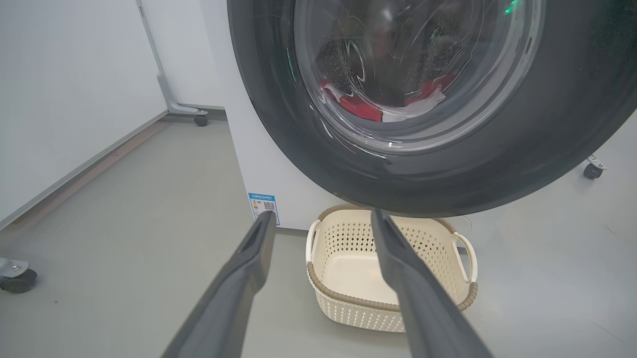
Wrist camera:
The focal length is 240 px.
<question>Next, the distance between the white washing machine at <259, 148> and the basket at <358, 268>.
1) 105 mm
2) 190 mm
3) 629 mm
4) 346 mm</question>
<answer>4</answer>
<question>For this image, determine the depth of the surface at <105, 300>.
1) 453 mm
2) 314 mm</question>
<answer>1</answer>
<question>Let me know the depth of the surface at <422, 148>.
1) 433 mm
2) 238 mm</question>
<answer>1</answer>
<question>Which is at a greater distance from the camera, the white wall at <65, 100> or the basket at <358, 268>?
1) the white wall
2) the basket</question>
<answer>1</answer>
